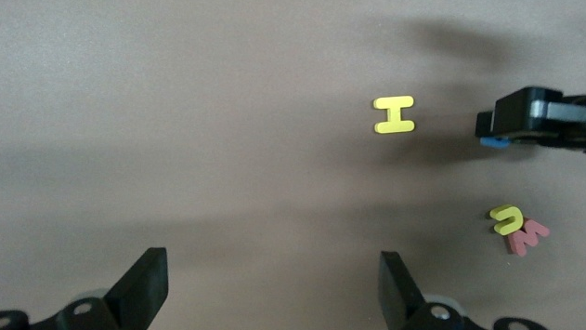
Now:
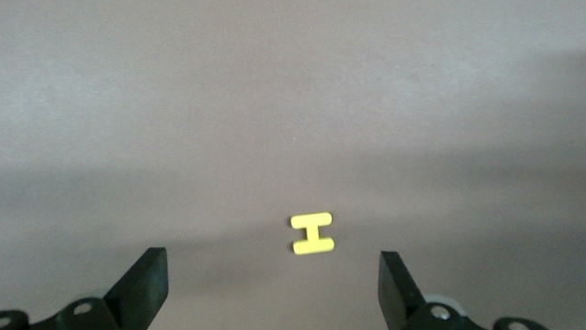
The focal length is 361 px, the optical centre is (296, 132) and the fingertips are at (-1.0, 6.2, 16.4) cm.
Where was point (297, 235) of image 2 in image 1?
[380, 115]
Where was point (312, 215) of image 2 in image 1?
[395, 97]
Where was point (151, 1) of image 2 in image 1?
out of view
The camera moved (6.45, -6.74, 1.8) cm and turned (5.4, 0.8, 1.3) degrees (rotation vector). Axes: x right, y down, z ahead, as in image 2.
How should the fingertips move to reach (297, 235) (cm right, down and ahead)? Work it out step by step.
Match in image 1: (380, 115)
Lens distortion: small
Without the rotation = (380, 115) rotated by (-5.4, -0.8, -1.3) degrees = (375, 147)
Disparity in y = 147 - 235 = -88 px
Pixels from centre = 147 - 132 = 15 px
Depth = (focal length * move down - pixels from centre * move ahead) / disparity = (361 * (-6.74) - 15 * 1.8) / (-88) = (-2433.14 - 27) / (-88) = -2460.14 / (-88) = 28.0 cm
Right of the camera = (x - centre x) * depth / focal length = (297 - 296) * 28.0 / 361 = 0.1 cm
Down from the camera = (y - centre y) * depth / focal length = (235 - 132) * 28.0 / 361 = 8.0 cm
Offset = (right, down, depth) - fingertips = (0.1, 8.0, 28.0) - (-1.0, 6.2, 16.4) = (1.1, 1.8, 11.6) cm
Between the fingers? no
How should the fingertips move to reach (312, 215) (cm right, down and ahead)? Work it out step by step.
Match in image 1: (395, 97)
Lens distortion: small
Without the rotation = (395, 97) rotated by (-5.4, -0.8, -1.3) degrees = (389, 129)
Disparity in y = 129 - 215 = -86 px
Pixels from centre = 129 - 132 = -3 px
Depth = (focal length * move down - pixels from centre * move ahead) / disparity = (361 * (-6.74) - (-3) * 1.8) / (-86) = (-2433.14 - (-5.4)) / (-86) = -2427.74 / (-86) = 28.2 cm
Right of the camera = (x - centre x) * depth / focal length = (312 - 296) * 28.2 / 361 = 1.2 cm
Down from the camera = (y - centre y) * depth / focal length = (215 - 132) * 28.2 / 361 = 6.5 cm
Offset = (right, down, depth) - fingertips = (1.2, 6.5, 28.2) - (-1.0, 6.2, 16.4) = (2.2, 0.3, 11.8) cm
Between the fingers? no
